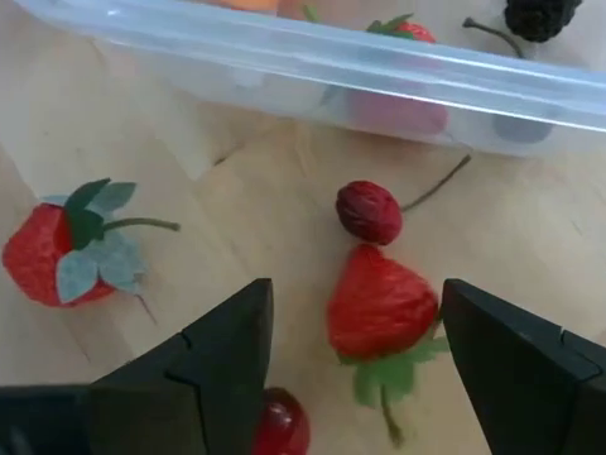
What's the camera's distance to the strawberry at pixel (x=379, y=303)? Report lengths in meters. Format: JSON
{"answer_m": 0.111}

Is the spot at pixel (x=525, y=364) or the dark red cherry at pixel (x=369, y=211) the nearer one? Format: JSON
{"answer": "spot at pixel (x=525, y=364)"}

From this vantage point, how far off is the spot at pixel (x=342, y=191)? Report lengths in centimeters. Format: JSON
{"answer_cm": 12.5}

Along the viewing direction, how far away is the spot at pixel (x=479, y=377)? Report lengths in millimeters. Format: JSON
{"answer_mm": 85}

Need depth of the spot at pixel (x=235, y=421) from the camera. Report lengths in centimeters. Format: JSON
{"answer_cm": 7.3}

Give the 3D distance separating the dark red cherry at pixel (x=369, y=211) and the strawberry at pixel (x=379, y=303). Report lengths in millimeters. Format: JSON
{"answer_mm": 28}

